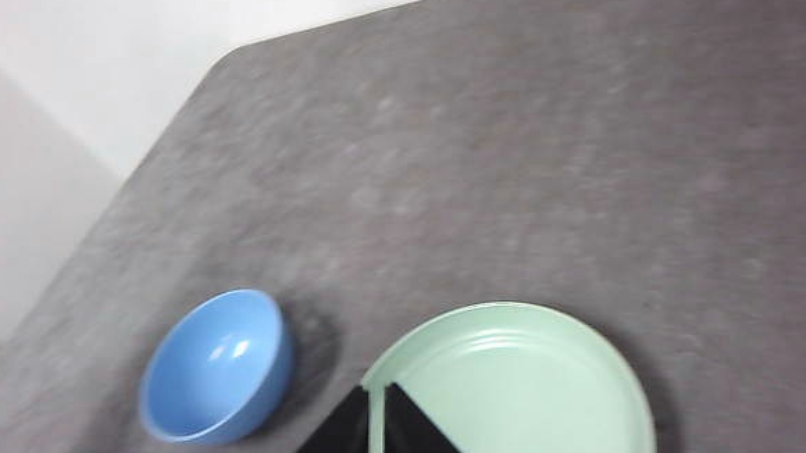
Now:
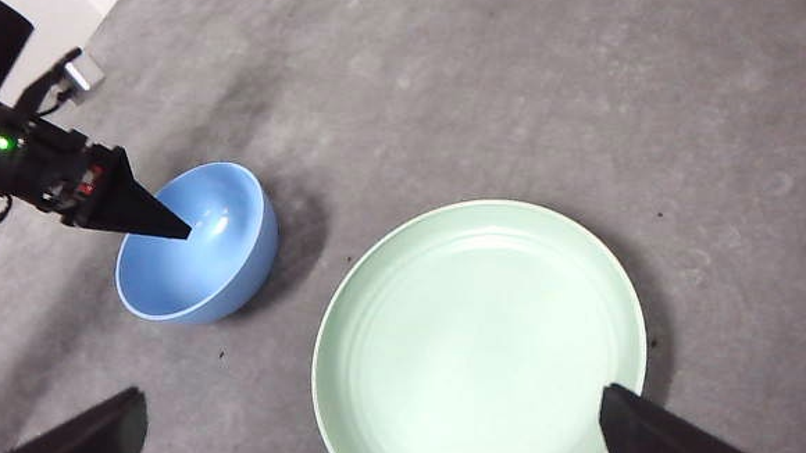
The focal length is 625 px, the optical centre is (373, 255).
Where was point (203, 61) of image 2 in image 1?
[219, 207]
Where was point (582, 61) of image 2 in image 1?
[559, 179]
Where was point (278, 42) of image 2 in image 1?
[287, 185]
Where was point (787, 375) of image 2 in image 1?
[786, 442]
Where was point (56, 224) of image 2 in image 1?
[81, 364]
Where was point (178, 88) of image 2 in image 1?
[197, 231]
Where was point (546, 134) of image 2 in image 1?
[535, 242]
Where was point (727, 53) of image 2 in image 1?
[685, 162]
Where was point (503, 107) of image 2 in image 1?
[493, 223]
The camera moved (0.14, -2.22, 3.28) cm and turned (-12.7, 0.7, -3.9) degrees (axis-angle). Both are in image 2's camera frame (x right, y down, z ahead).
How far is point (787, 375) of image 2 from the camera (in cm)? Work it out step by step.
Match in image 1: (786, 442)
Lens distortion: small
With the camera's turn undone = (786, 442) rotated by (12.7, -0.7, 3.9) degrees = (749, 323)
Disparity in y = 323 − 375 = -52 px
Pixels from centre = 323 − 255 = 68 px
Depth = (focal length × move down − pixels from centre × move ahead) / disparity = (625 × (-2.22) − 68 × 3.28) / (-52) = (-1387.5 − 223.04) / (-52) = -1610.54 / (-52) = 31.0 cm
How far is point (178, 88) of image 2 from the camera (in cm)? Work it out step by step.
Match in image 1: (197, 231)
Lens distortion: small
With the camera's turn undone = (197, 231) rotated by (12.7, -0.7, 3.9) degrees = (189, 76)
Disparity in y = 76 − 88 = -12 px
Pixels from centre = 76 − 255 = -179 px
Depth = (focal length × move down − pixels from centre × move ahead) / disparity = (625 × (-2.22) − (-179) × 3.28) / (-12) = (-1387.5 − (-587.12)) / (-12) = -800.38 / (-12) = 66.7 cm
